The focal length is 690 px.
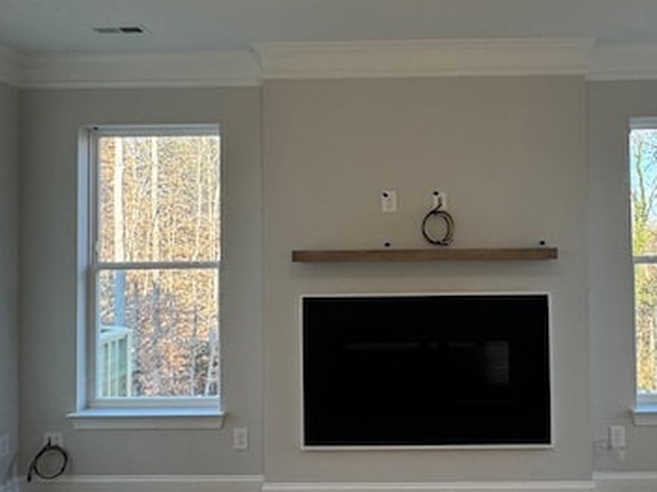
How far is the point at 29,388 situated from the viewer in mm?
4151

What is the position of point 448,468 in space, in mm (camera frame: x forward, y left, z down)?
(3675, -652, 1203)

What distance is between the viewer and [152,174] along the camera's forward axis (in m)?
4.16

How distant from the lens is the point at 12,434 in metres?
4.11

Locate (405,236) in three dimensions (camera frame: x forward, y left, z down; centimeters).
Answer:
(374, -43, -5)

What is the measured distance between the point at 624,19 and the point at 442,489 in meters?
2.59

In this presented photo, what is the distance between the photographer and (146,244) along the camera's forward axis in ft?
13.6

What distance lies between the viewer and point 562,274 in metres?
3.58

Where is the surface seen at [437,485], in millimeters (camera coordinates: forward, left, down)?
(3670, -590, 1289)

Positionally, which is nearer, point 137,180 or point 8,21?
point 8,21

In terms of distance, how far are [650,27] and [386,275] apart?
73.8 inches

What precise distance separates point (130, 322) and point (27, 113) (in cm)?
132

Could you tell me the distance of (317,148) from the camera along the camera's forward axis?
3.80 meters

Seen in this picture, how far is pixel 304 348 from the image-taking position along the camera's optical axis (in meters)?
3.81

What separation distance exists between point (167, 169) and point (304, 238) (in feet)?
3.14

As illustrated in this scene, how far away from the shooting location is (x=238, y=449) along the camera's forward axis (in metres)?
3.97

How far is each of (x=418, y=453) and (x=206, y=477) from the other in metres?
1.20

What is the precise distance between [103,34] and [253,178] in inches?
41.0

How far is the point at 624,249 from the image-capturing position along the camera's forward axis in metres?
3.66
